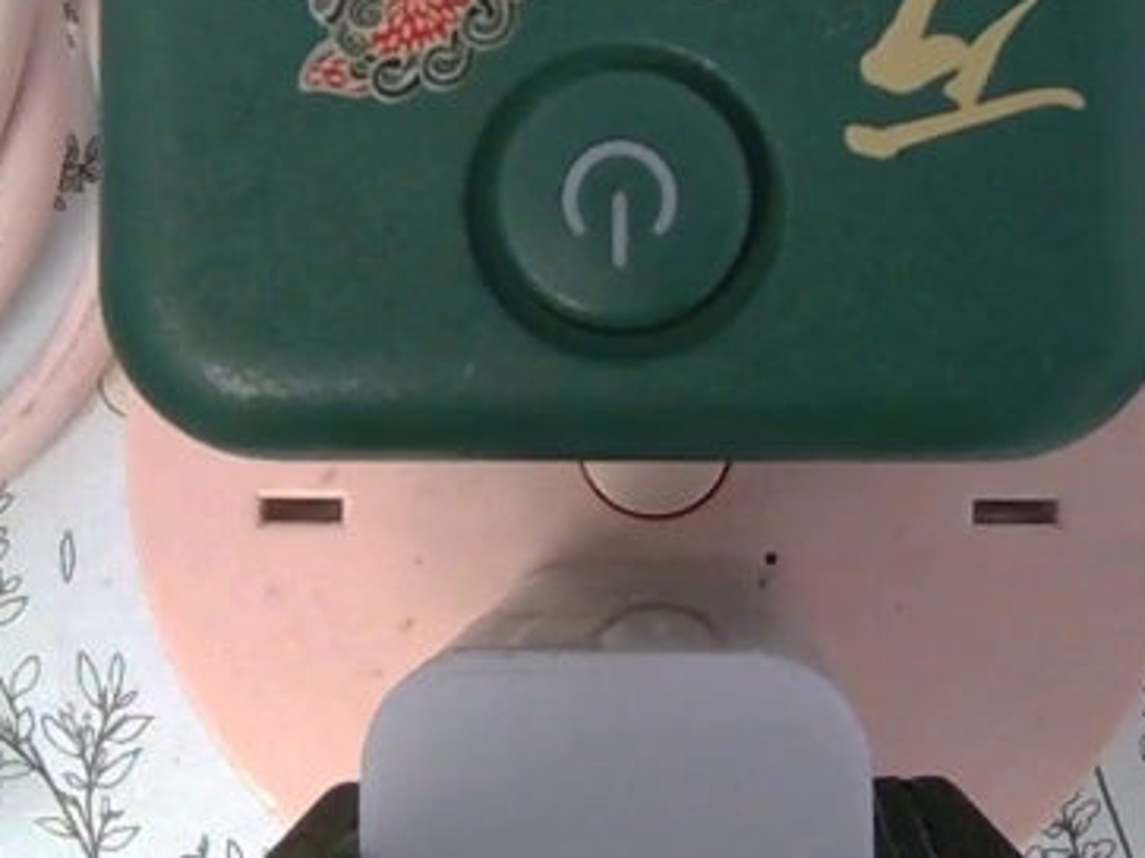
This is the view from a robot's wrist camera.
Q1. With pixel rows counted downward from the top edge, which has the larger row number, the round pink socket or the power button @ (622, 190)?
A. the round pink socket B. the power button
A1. A. the round pink socket

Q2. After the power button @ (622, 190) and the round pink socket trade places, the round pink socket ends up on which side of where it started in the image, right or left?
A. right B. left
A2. B. left

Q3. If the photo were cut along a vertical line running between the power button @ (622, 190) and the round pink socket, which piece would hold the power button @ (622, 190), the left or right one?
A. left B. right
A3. A. left

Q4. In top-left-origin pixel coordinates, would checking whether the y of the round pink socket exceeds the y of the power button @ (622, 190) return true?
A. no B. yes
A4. B. yes

